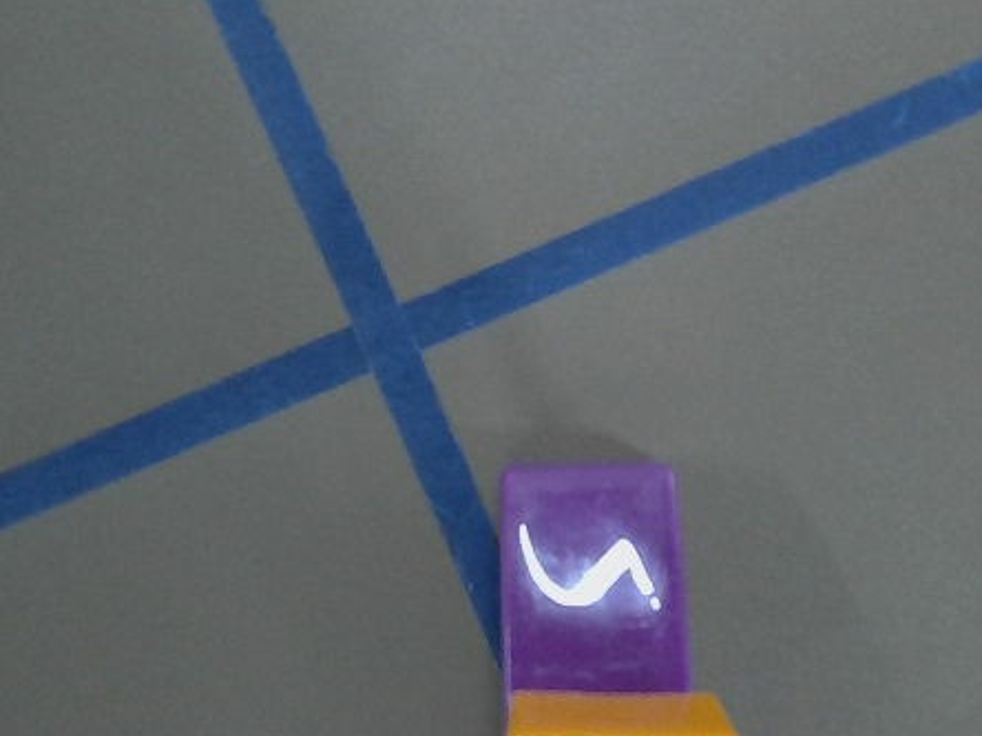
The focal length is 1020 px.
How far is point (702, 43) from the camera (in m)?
0.201
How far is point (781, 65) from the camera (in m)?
0.201
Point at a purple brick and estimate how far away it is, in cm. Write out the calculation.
Location: (591, 551)
Endpoints: (503, 577), (682, 577)
Size in pixels = 682 − 503 = 179 px
Real size ≈ 3.2 cm
Distance from the camera = focal length × real size / size in pixels = 1020 × 3.2 / 179 = 18.2 cm
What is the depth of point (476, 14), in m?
0.200
